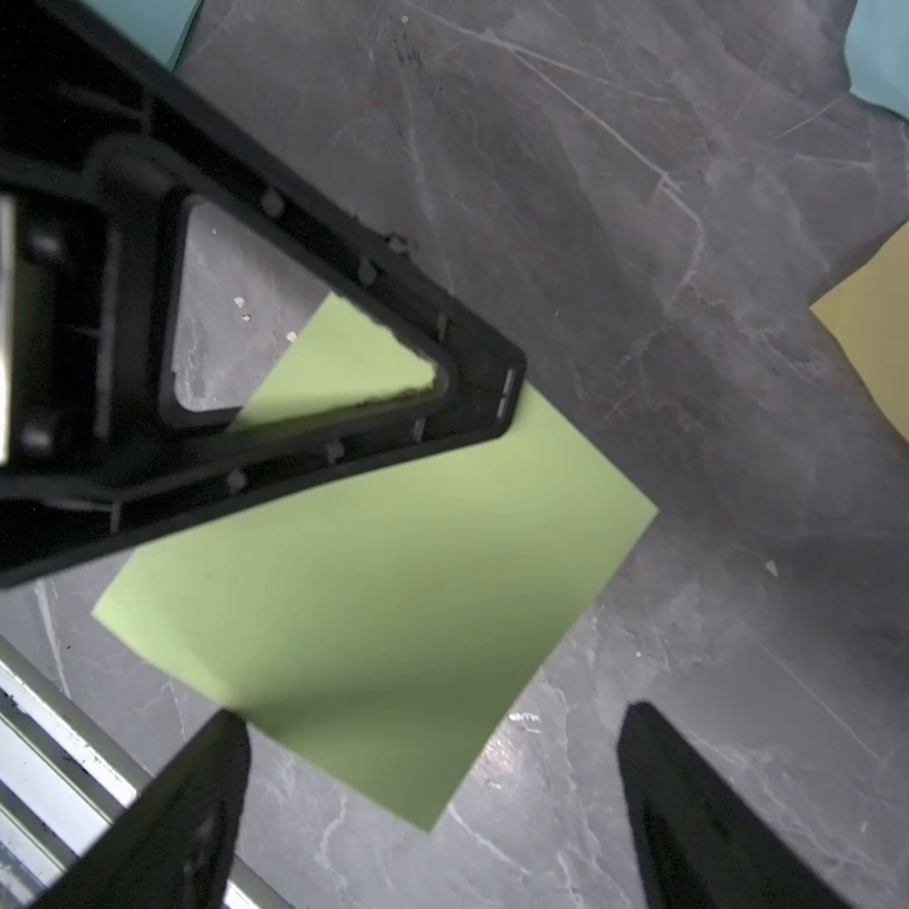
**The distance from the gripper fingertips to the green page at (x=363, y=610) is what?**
2.5 centimeters.

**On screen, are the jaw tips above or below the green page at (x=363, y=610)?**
Below.

